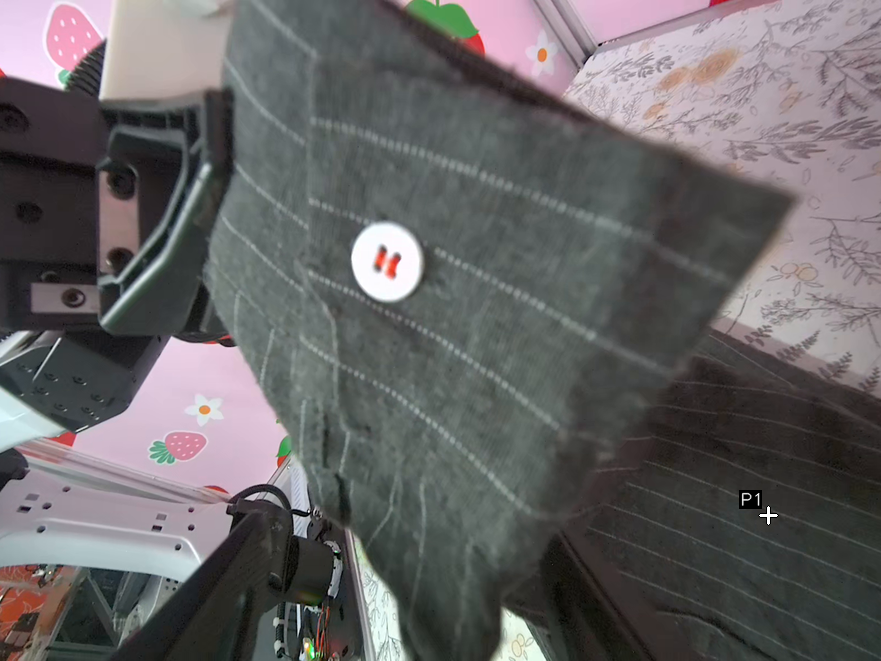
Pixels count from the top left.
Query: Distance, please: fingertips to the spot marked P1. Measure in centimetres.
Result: Roughly 22.5 cm
